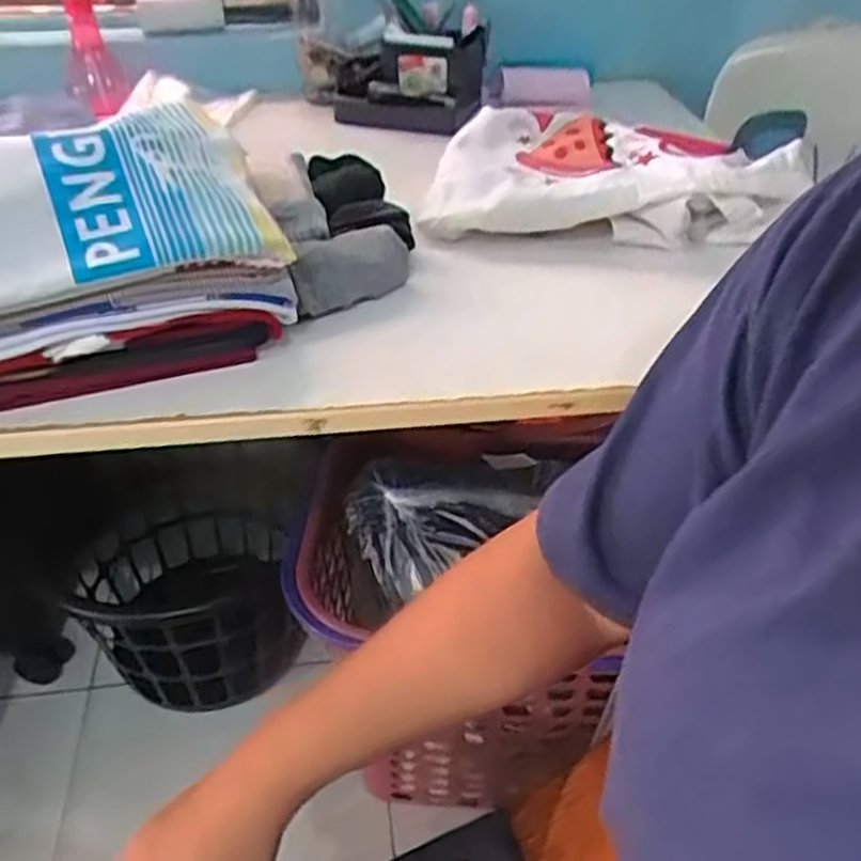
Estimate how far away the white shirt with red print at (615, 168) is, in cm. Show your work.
Edge pixels: (437, 166), (815, 183)
Actual size ~ 33.6 cm
Size in pixels = sqrt((815 - 437)**2 + (183 - 166)**2) = 378 px
Focal length ~ 820 px
Distance from the camera = focal length * actual size / size in pixels = 820 * 33.6 / 378 = 72.9 cm
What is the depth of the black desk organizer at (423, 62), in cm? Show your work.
Edge pixels: (335, 99), (481, 98)
Actual size ~ 16.8 cm
Size in pixels = sqrt((481 - 335)**2 + (99 - 98)**2) = 146 px
Distance from the camera = focal length * actual size / size in pixels = 820 * 16.8 / 146 = 94.4 cm
